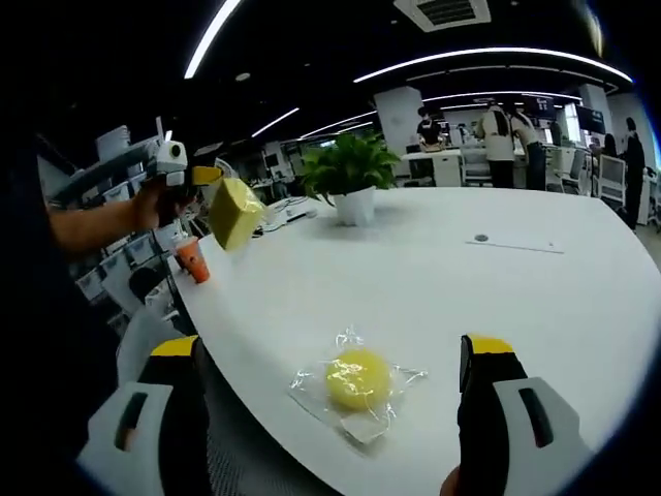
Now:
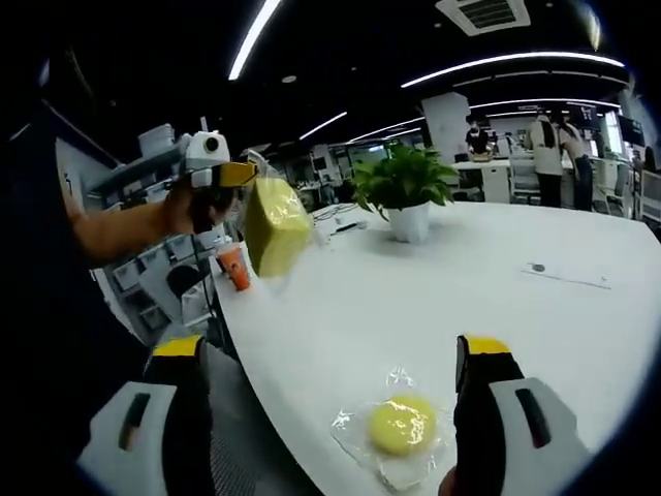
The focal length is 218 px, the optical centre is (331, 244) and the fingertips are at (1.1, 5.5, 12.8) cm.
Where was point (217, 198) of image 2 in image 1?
[186, 194]
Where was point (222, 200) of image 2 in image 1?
[187, 197]
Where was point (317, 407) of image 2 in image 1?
[276, 373]
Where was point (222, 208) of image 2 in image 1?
[185, 203]
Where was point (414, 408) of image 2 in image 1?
[366, 364]
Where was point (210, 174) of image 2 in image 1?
[182, 175]
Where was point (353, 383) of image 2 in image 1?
[307, 348]
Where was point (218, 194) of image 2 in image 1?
[187, 191]
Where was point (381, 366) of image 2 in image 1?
[333, 330]
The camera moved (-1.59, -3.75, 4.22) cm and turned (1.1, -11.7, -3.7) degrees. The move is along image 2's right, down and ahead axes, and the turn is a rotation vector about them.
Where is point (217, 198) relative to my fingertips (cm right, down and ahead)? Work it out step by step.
Match in image 1: (186, 194)
Lens distortion: too large to triangulate
Estimated depth ~ 25.8 cm
Right of the camera ~ -15.3 cm
Down from the camera ~ -6.0 cm
From the fingertips = (right, down, depth) - fingertips = (-15.3, -6.0, 25.8) - (1.1, 5.5, 12.8) = (-16.4, -11.5, 13.0) cm
Between the fingers? no
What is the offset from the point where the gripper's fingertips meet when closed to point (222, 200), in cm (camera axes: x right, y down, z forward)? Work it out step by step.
Match in image 1: (187, 197)
Lens distortion: too large to triangulate
Estimated depth ~ 26.5 cm
Right of the camera ~ -14.8 cm
Down from the camera ~ -5.8 cm
From the fingertips = (right, down, depth) - fingertips = (-14.8, -5.8, 26.5) - (1.1, 5.5, 12.8) = (-15.9, -11.3, 13.7) cm
Between the fingers? no
